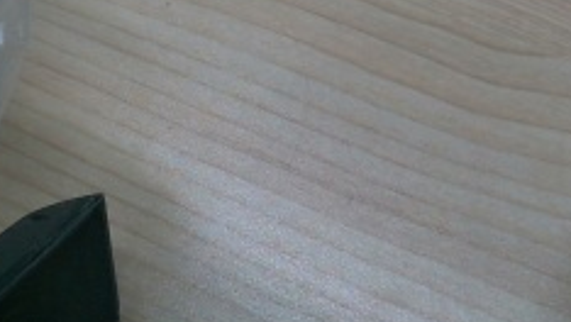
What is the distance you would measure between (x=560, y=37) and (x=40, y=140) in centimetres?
12.0

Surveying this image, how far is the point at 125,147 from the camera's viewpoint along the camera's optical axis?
11.6 cm

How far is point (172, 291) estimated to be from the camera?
0.336 ft

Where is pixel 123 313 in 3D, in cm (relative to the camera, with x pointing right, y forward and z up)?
(-3.1, 10.2, -2.9)

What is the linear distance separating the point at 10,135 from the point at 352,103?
2.98 inches

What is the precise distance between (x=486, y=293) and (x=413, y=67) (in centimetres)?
5.2

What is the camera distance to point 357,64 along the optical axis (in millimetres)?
121

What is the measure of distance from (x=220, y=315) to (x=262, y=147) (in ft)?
0.117

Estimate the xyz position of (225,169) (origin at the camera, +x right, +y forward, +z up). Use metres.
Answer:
(-0.012, 0.112, -0.002)

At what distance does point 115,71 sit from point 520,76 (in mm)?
92

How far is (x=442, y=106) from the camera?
114 mm

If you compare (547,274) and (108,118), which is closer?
(547,274)

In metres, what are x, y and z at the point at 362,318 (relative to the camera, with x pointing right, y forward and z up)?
(0.014, 0.097, -0.029)

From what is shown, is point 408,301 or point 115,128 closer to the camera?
point 408,301

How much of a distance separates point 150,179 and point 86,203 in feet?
0.101

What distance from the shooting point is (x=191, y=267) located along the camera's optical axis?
10.4cm

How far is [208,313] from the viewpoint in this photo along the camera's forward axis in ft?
0.328

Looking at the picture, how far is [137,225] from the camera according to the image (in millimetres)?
109

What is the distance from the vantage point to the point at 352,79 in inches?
4.68

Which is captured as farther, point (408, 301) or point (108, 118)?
point (108, 118)

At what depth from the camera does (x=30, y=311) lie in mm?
67
